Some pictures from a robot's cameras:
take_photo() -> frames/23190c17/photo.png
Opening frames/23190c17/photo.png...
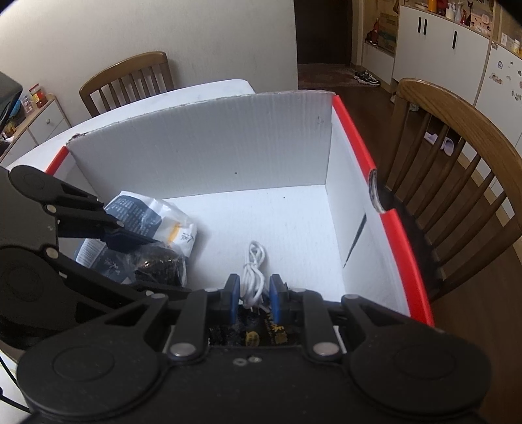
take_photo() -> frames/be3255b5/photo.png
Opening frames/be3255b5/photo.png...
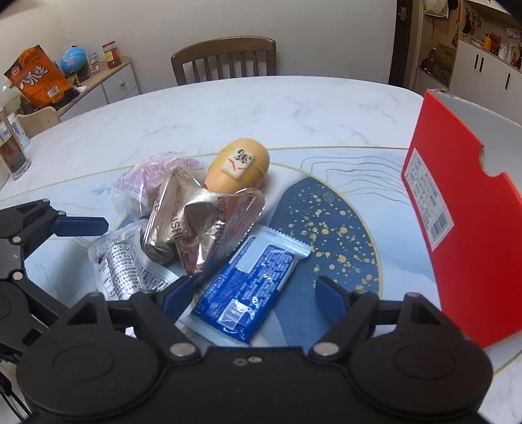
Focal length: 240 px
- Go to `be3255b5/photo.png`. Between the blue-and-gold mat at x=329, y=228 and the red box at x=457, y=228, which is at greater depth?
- The blue-and-gold mat
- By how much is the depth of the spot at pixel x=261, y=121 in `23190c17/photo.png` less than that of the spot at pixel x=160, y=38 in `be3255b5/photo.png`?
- 24.2 inches
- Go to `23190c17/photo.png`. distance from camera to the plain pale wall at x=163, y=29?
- 30.2 inches
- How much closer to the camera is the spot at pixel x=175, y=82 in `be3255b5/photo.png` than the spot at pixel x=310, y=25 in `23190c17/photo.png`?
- 36.7 inches
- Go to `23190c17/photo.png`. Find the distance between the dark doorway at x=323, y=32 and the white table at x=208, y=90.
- 101.0 inches
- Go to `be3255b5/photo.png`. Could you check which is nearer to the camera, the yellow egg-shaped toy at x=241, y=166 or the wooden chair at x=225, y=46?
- The yellow egg-shaped toy
